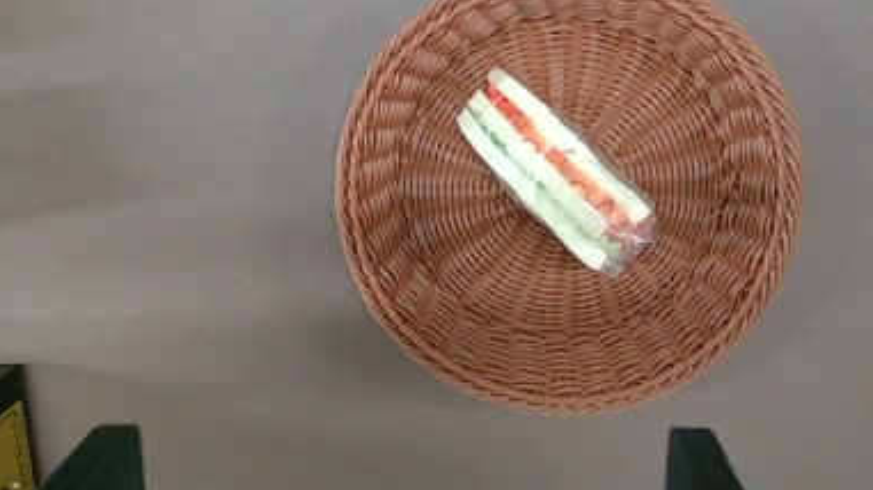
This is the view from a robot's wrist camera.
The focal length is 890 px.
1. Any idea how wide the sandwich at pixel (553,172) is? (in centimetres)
4.9 cm
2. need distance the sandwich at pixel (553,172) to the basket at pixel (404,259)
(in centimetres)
13.8 cm
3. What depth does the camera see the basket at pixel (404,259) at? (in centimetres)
59.8 cm
